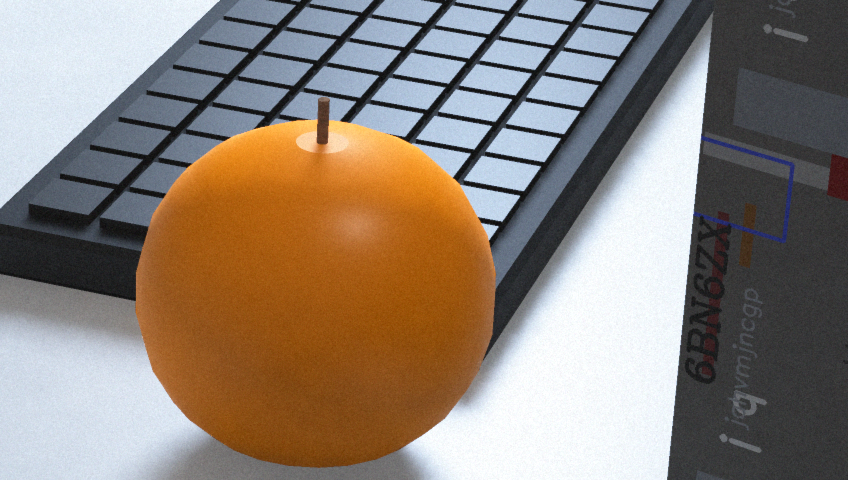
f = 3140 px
At what distance from the camera does pixel x=750, y=115 appear, in mm? Roughly is fine.
Roughly 631mm.
Estimate how far from the lens pixel x=129, y=299 is. Measure in mm. Roughly is fine.
Roughly 768mm.
Let me know the depth of pixel x=387, y=222. Measure in mm. Roughly is fine.
Roughly 665mm.
Straight-line distance, pixel x=129, y=299 to pixel x=750, y=115, in mm? Roughly is fine.
Roughly 198mm.
Roughly how far is pixel x=466, y=299 from pixel x=185, y=247 in the actual scene, in mm? Roughly is fine.
Roughly 61mm.
Depth estimate for pixel x=693, y=421, please. Measure in mm. Roughly is fine.
Roughly 666mm.
If I drew a straight line from pixel x=693, y=421 to pixel x=473, y=280, how long would it be, in mm? Roughly is fine.
Roughly 56mm.
